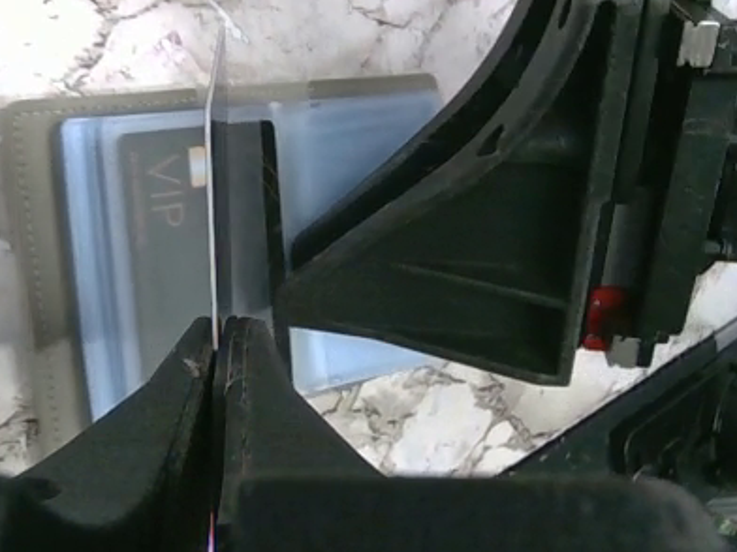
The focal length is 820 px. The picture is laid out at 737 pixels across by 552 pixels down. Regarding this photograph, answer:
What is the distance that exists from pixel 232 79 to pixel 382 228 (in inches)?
2.83

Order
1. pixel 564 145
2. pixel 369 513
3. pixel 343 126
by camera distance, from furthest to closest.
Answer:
pixel 343 126
pixel 564 145
pixel 369 513

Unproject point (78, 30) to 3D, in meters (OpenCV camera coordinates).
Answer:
(-0.078, -0.066, 0.209)

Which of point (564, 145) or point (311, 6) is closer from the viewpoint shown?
point (564, 145)

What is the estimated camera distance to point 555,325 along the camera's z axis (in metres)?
0.216

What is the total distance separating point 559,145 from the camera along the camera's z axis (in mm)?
192

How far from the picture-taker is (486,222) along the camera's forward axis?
0.210 metres

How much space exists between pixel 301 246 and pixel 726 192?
0.380 ft

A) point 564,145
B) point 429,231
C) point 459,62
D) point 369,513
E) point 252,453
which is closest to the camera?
point 369,513

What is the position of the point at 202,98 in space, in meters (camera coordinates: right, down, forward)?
(-0.049, -0.053, 0.235)

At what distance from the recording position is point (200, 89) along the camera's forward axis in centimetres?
23.7

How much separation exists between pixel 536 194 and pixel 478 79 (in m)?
0.046

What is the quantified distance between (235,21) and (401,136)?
2.62 inches

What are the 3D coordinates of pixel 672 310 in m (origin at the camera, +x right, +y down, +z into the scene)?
(0.071, 0.008, 0.204)

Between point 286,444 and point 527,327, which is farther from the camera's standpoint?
point 527,327

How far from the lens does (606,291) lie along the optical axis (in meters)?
0.212

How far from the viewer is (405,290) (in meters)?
0.225

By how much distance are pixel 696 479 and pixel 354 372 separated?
0.262 meters

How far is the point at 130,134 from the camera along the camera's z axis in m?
0.209

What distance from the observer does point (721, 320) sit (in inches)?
18.94

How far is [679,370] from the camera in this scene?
0.449 m

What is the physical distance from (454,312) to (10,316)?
118mm

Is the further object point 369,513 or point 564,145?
point 564,145
